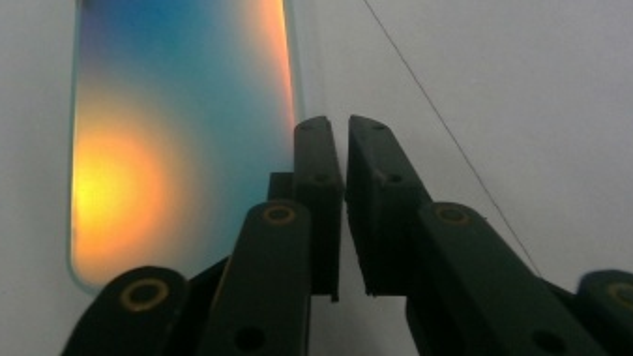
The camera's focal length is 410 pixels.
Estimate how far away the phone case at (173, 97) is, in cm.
14.5
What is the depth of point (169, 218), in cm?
12.1
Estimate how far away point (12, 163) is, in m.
0.139
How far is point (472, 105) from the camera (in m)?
0.124
